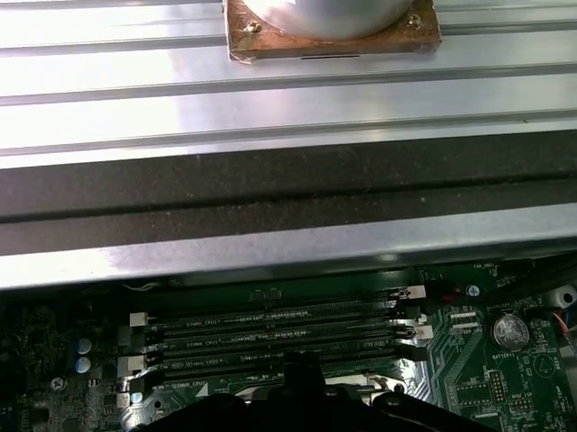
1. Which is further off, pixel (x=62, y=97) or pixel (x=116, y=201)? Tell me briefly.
Pixel (x=62, y=97), by depth.
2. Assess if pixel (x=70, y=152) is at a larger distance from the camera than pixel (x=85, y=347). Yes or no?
yes
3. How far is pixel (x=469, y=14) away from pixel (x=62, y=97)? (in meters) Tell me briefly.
Straight line: 0.312 m.
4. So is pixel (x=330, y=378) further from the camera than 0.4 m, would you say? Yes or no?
no
